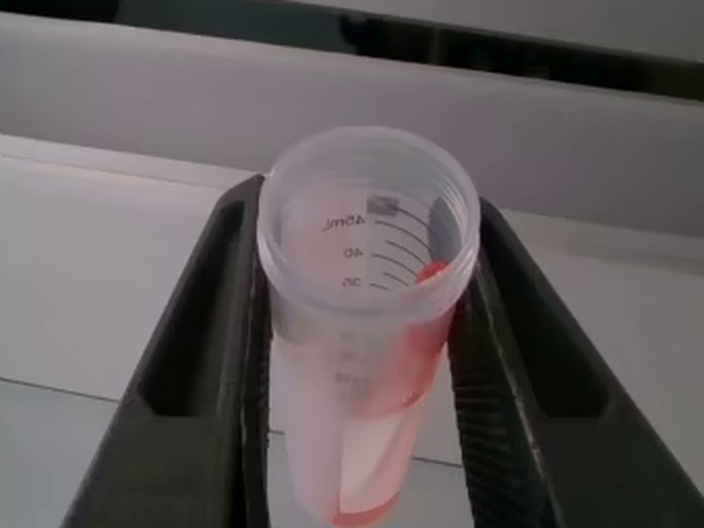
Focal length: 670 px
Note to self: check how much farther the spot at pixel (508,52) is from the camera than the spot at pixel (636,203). The range offset of the spot at pixel (508,52) beyond the spot at pixel (636,203) is 38.4cm.
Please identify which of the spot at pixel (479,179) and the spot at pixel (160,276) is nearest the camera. Between the spot at pixel (479,179) and the spot at pixel (160,276), the one that comes first in depth is the spot at pixel (160,276).
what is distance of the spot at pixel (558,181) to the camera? The estimated depth of the spot at pixel (558,181) from the camera is 107.3cm.
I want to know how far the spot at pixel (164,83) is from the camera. The camera depth at the spot at pixel (164,83) is 105.4cm.
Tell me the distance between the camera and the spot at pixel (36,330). Looking through the camera, the spot at pixel (36,330) is about 105.2cm away.
